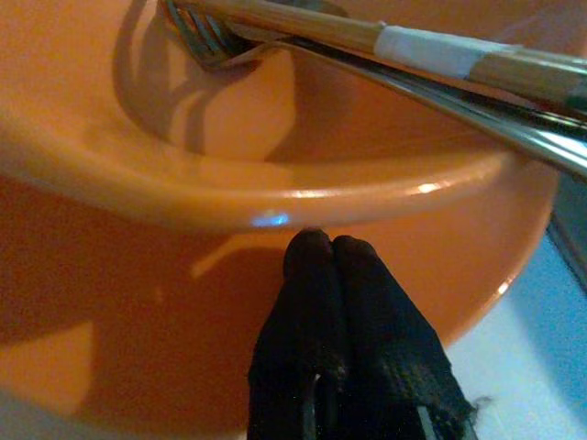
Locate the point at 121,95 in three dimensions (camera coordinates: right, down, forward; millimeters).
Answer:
(-54, -38, 111)

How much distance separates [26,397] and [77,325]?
0.016 metres

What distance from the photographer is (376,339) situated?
6.1cm

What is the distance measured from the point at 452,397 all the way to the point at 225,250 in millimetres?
69

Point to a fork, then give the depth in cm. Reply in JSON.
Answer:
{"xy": [197, 31], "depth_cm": 12.4}

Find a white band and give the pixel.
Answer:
[440, 50]

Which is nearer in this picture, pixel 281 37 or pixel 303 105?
pixel 281 37

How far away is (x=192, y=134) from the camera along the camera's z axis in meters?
0.121

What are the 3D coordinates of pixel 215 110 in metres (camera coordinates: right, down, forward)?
(-0.028, -0.038, 0.126)

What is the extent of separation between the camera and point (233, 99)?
129 millimetres

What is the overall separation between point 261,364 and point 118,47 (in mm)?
104

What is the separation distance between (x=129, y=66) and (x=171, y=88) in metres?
0.014

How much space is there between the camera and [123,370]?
0.266 ft

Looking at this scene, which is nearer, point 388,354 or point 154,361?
point 388,354

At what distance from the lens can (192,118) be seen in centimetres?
12.3

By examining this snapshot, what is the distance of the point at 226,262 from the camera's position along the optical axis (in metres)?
0.103

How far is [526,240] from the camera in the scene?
0.363ft

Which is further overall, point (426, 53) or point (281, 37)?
point (281, 37)

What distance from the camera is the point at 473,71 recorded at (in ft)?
0.206
